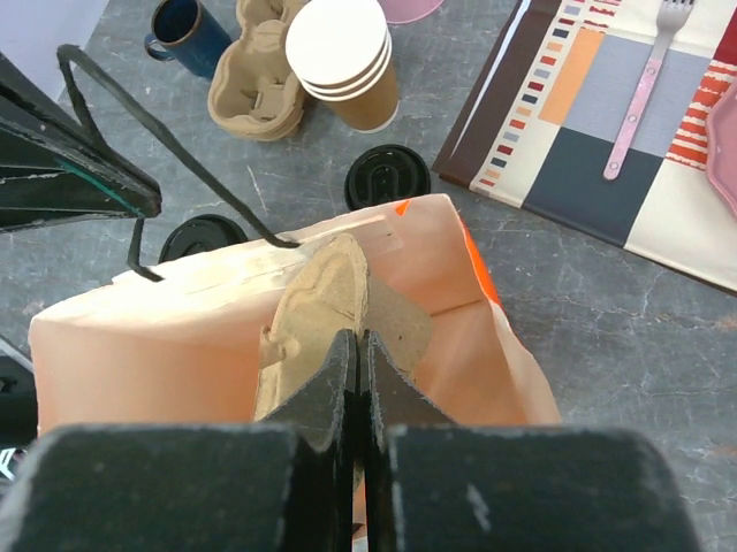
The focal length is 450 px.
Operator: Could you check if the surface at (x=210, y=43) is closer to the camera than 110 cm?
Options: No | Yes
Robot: Yes
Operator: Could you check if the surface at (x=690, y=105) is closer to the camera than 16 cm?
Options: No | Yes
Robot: No
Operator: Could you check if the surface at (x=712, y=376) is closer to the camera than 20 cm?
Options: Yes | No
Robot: No
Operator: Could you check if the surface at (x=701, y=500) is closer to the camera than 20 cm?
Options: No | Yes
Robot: No
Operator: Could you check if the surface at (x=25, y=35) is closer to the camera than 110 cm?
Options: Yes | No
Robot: Yes
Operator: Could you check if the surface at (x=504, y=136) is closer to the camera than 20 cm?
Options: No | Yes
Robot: No
